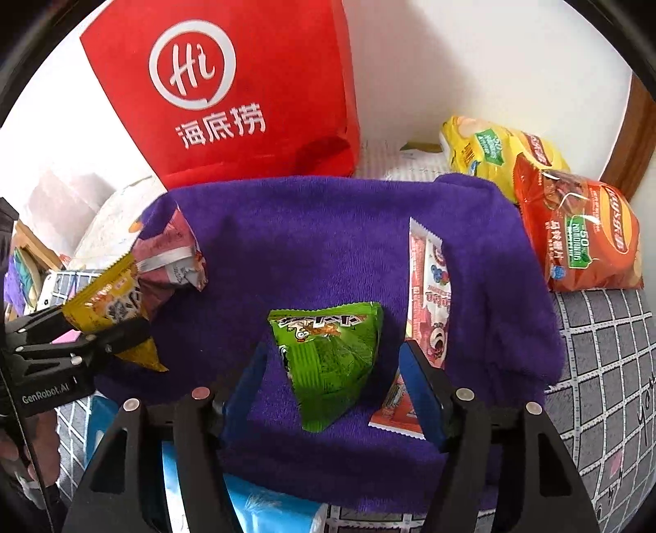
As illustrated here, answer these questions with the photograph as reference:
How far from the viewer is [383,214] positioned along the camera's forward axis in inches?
7.39

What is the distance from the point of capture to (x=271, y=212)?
0.208 meters

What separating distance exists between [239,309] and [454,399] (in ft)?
0.497

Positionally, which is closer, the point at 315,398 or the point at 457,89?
the point at 315,398

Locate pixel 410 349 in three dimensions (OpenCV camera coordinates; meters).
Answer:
(0.032, 0.029, 0.100)

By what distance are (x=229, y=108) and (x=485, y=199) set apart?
211 millimetres

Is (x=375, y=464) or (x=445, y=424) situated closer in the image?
(x=445, y=424)

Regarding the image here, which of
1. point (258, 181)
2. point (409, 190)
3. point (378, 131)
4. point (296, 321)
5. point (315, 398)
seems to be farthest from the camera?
point (378, 131)

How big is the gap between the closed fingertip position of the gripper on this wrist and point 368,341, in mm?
18

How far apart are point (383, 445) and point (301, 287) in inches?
4.60

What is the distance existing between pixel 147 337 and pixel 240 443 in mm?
92

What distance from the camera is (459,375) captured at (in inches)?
5.17

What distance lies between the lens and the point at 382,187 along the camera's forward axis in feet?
0.597

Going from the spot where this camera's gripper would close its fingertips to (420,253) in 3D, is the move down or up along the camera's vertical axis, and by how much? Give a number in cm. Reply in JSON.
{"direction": "up", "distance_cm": 5.1}

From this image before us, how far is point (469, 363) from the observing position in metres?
0.134

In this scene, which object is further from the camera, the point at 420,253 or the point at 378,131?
the point at 378,131

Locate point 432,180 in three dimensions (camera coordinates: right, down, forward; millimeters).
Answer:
(103, -103, 235)

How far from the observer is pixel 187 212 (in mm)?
215

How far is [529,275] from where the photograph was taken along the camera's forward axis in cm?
12.5

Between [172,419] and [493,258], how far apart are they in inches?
7.66

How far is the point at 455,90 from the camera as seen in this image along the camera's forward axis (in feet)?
0.703

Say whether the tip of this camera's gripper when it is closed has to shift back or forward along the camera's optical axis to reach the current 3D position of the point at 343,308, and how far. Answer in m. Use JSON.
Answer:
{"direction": "forward", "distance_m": 0.019}

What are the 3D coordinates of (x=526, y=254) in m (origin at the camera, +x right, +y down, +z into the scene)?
(0.128, -0.016, 0.131)

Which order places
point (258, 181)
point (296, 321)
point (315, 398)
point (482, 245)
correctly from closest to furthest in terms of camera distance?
point (315, 398) < point (296, 321) < point (482, 245) < point (258, 181)

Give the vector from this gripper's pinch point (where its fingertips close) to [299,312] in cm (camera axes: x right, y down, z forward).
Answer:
(-2.1, -1.7, 1.8)

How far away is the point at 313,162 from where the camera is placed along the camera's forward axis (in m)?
0.203

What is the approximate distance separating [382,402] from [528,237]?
148mm
